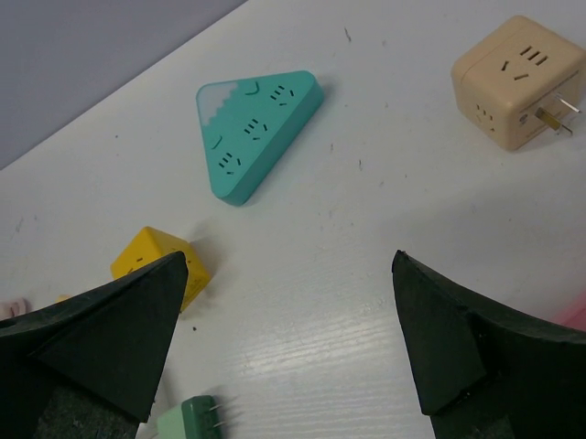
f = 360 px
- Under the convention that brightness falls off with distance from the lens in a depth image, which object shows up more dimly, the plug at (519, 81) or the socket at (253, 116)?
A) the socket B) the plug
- A)
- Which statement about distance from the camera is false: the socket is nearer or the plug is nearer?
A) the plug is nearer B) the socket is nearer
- B)
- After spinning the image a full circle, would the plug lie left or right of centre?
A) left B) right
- B)
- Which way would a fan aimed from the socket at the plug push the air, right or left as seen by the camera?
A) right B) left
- A)
